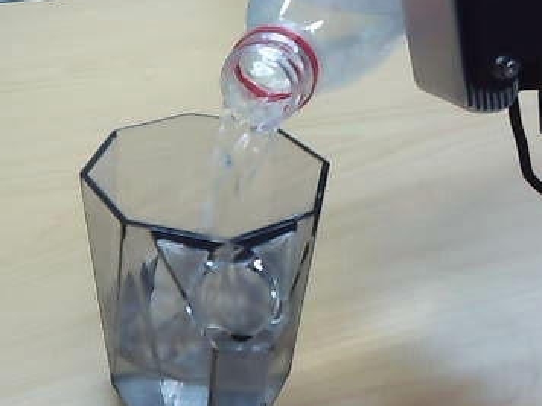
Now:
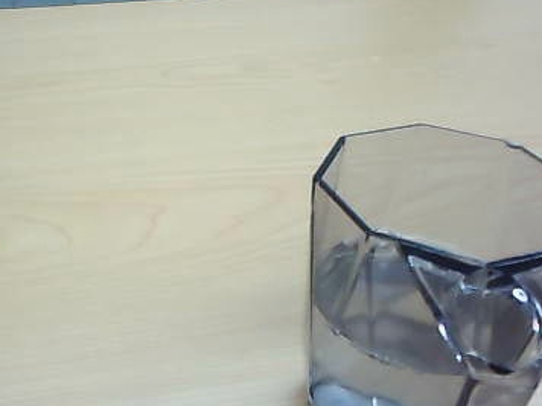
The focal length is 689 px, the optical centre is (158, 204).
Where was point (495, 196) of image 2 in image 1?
[260, 176]
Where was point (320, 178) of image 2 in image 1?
[86, 174]
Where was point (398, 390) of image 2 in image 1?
[173, 369]
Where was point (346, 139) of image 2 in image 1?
[118, 132]
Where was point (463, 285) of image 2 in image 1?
[209, 262]
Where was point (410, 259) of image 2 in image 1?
[159, 243]
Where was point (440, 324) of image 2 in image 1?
[187, 303]
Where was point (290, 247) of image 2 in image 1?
hidden
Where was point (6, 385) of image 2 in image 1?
out of view
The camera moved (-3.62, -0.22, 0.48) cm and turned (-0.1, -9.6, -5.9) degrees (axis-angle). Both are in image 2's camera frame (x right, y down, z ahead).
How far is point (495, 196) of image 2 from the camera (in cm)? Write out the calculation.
In image 1: (260, 176)
Lens distortion: small
Without the rotation = (260, 176) rotated by (0.1, 9.6, 5.9) degrees = (385, 191)
Shift in x = 385 − 495 = -110 px
Pixels from centre = 385 − 158 = 227 px
Depth = (focal length × move right − pixels from centre × move ahead) ÷ shift = (689 × (-3.62) − 227 × 0.48) ÷ (-110) = (-2494.18 − 108.96) ÷ (-110) = -2603.14 ÷ (-110) = 23.7 cm
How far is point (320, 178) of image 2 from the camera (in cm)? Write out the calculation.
In image 1: (86, 174)
Lens distortion: small
Without the rotation = (86, 174) rotated by (0.1, 9.6, 5.9) degrees = (205, 172)
Shift in x = 205 − 320 = -115 px
Pixels from centre = 205 − 158 = 47 px
Depth = (focal length × move right − pixels from centre × move ahead) ÷ shift = (689 × (-3.62) − 47 × 0.48) ÷ (-115) = (-2494.18 − 22.56) ÷ (-115) = -2516.74 ÷ (-115) = 21.9 cm
